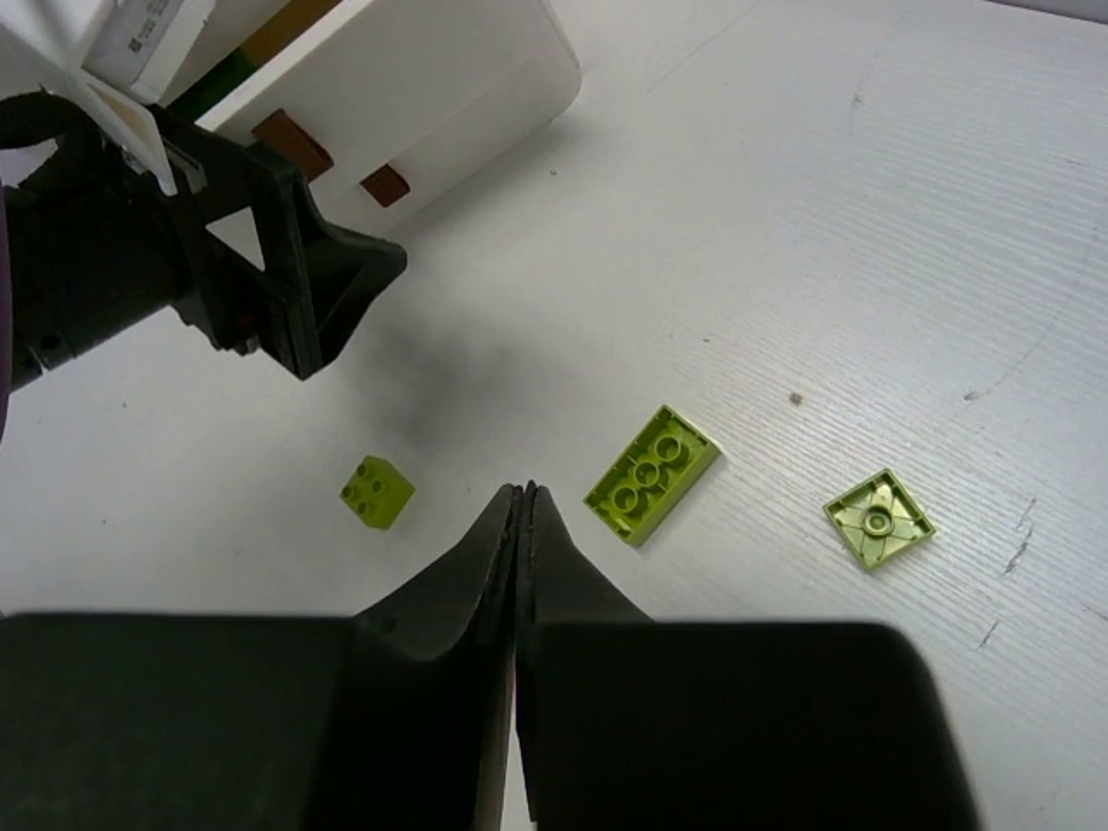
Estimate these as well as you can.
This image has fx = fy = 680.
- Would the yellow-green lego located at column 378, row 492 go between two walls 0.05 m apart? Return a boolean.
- True
